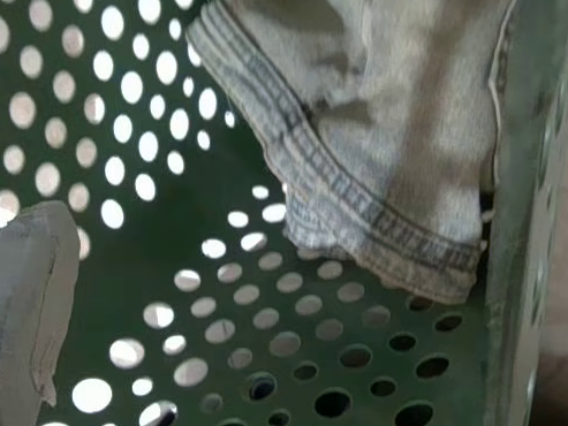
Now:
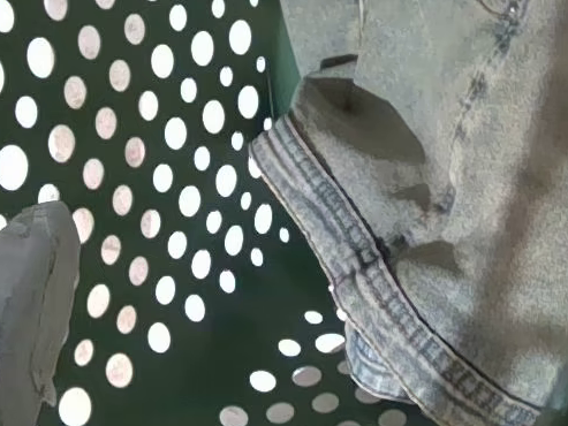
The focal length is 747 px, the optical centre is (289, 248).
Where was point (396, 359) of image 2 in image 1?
[322, 207]
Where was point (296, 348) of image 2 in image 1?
[244, 219]
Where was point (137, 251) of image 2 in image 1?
[83, 134]
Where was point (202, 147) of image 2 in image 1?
[140, 36]
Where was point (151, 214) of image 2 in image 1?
[94, 99]
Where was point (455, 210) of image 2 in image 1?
[368, 69]
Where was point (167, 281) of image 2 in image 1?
[116, 162]
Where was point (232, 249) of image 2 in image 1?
[178, 133]
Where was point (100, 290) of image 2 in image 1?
[49, 170]
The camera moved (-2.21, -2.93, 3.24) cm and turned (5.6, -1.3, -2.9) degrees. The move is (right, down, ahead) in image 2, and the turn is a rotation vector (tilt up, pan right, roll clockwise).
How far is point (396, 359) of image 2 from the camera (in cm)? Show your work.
In image 1: (322, 207)
Lens distortion: small
Corrected for the turn = (322, 207) rotated by (-5.6, 1.3, 2.9) degrees = (339, 282)
Parallax in y = 282 - 359 = -77 px
Pixels from centre = 282 - 248 = 34 px
Depth = (focal length · move down - pixels from centre · move ahead) / parallax = (747 · (-2.93) - 34 · 3.24) / (-77) = (-2188.71 - 110.16) / (-77) = -2298.87 / (-77) = 29.9 cm
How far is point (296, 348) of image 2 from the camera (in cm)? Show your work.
In image 1: (244, 219)
Lens distortion: small
Corrected for the turn = (244, 219) rotated by (-5.6, 1.3, 2.9) degrees = (261, 290)
Parallax in y = 290 - 348 = -58 px
Pixels from centre = 290 - 248 = 42 px
Depth = (focal length · move down - pixels from centre · move ahead) / parallax = (747 · (-2.93) - 42 · 3.24) / (-58) = (-2188.71 - 136.08) / (-58) = -2324.79 / (-58) = 40.1 cm
